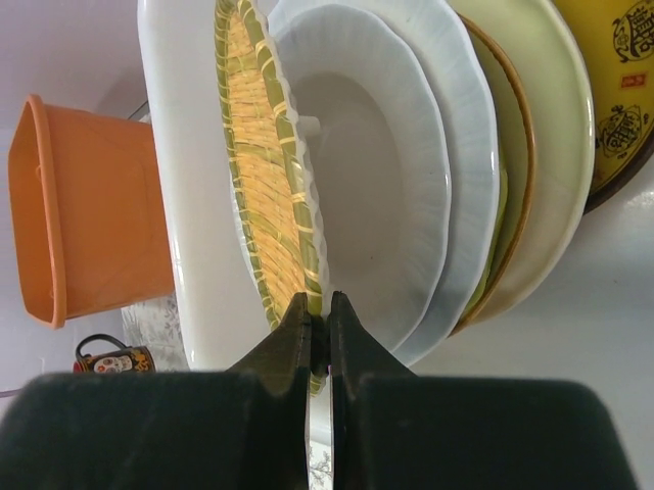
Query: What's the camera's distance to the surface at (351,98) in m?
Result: 0.20
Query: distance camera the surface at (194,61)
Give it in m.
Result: 0.29
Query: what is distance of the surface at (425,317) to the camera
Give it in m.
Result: 0.16
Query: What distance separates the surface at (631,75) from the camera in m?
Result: 0.17
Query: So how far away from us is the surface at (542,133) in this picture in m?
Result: 0.18
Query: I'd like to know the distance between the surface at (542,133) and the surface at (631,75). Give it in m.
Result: 0.04
